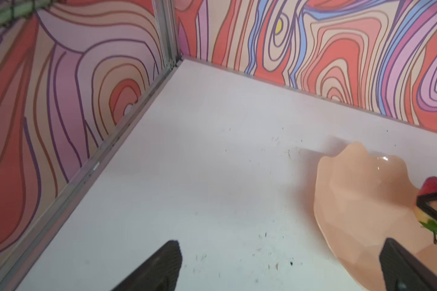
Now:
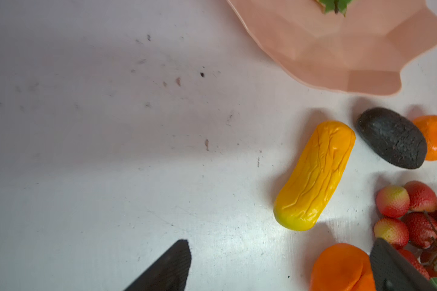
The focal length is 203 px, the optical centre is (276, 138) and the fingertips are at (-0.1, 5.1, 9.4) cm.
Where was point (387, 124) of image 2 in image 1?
out of view
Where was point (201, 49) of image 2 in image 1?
[292, 245]
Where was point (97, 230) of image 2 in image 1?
out of view
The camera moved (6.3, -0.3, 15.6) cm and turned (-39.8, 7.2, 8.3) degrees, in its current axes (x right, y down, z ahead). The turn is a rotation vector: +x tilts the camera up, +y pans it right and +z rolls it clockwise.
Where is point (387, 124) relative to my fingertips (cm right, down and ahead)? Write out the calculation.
In image 1: out of view, so can't triangulate
Depth by eye ~ 23.1 cm
Right of the camera ~ 12.5 cm
Down from the camera ~ -1.4 cm
From the fingertips = (right, down, depth) - fingertips = (12.5, -1.4, 23.1) - (-0.1, 5.1, 9.4) = (12.6, -6.5, 13.7) cm
Between the fingers? no
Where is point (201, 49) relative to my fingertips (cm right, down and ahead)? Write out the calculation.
In image 1: (292, 245)
Lens distortion: small
Corrected for the turn = (292, 245) rotated by (39.8, -7.2, -8.3) degrees = (269, 94)
Shift in x = 269 - 201 = 68 px
Pixels from centre = 269 - 276 = -7 px
Depth = (focal length * move right - pixels from centre * move ahead) / shift = (203 * 6.3 - (-7) * 15.6) / 68 = (1278.9 - (-109.2)) / 68 = 1388.1 / 68 = 20.4 cm
Right of the camera ~ -7.7 cm
Down from the camera ~ -8.4 cm
From the fingertips = (right, down, depth) - fingertips = (-7.7, -8.4, 20.4) - (-0.1, 5.1, 9.4) = (-7.6, -13.5, 11.0) cm
Between the fingers? no
